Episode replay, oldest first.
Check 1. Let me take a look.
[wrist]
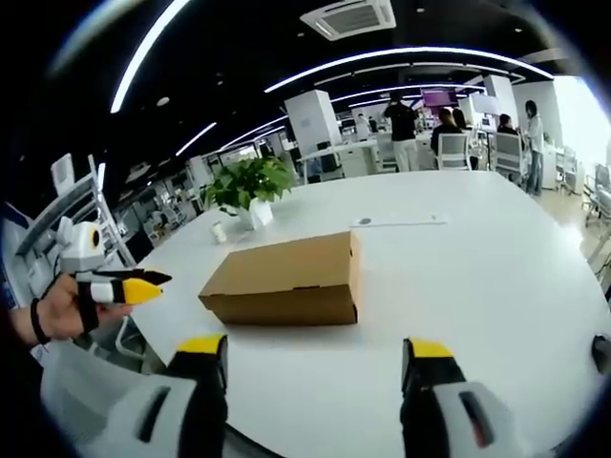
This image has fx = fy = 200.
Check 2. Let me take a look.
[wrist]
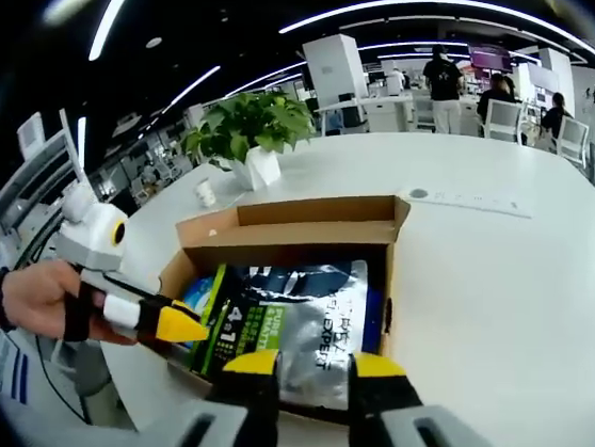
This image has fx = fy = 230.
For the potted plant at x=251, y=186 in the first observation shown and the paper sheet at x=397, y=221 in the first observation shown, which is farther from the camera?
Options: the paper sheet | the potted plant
the potted plant

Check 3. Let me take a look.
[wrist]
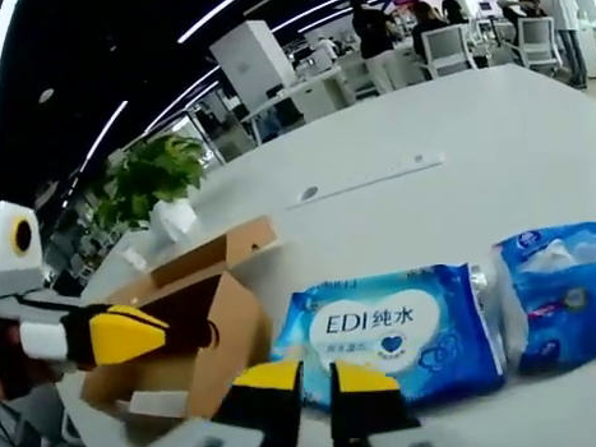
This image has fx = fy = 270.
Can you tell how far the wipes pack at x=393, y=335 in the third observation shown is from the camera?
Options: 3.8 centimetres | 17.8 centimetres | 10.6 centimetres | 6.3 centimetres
17.8 centimetres

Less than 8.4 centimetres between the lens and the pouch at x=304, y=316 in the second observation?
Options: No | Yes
No

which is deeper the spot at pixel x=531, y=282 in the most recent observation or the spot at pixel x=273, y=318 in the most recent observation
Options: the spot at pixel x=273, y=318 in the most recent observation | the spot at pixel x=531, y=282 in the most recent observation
the spot at pixel x=273, y=318 in the most recent observation

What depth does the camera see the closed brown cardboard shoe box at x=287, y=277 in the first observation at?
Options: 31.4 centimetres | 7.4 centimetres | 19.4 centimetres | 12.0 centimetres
31.4 centimetres

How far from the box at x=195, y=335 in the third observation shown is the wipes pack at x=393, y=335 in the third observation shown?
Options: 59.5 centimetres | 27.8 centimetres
27.8 centimetres

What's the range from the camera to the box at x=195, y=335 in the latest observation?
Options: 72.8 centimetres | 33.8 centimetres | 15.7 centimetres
33.8 centimetres

